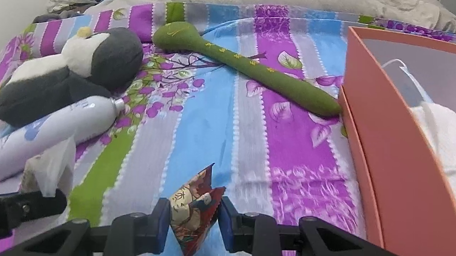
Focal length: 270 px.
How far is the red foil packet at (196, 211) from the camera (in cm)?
14.0
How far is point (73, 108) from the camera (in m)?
0.348
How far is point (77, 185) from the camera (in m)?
0.294
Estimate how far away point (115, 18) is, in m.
0.620
